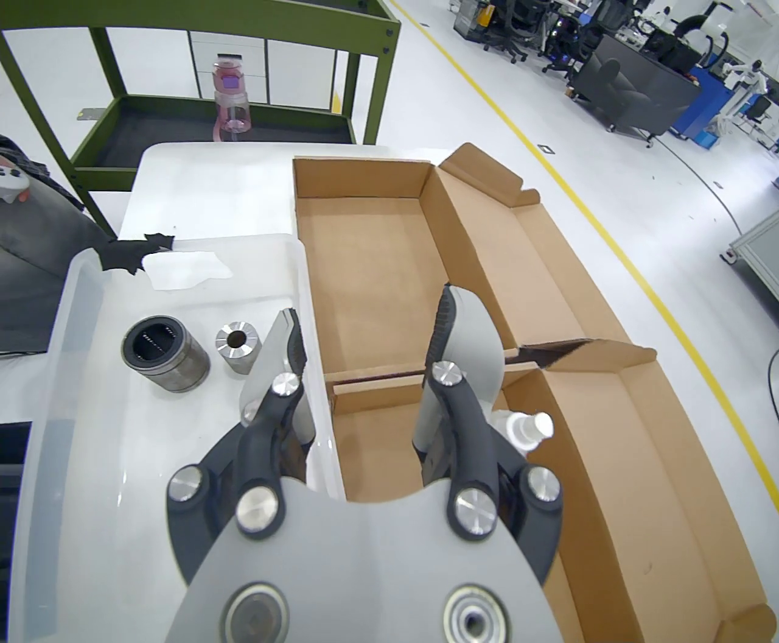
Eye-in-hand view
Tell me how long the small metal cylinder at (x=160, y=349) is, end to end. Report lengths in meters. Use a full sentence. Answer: Along its longest axis, the small metal cylinder at (x=160, y=349) measures 0.080 meters.
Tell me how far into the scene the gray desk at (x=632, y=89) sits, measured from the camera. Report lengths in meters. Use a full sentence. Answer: Measured from the camera, the gray desk at (x=632, y=89) is 2.378 meters away.
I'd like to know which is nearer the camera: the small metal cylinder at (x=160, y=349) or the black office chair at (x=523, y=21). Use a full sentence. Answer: Weighing the small metal cylinder at (x=160, y=349) against the black office chair at (x=523, y=21) for camera distance, the nearer is the small metal cylinder.
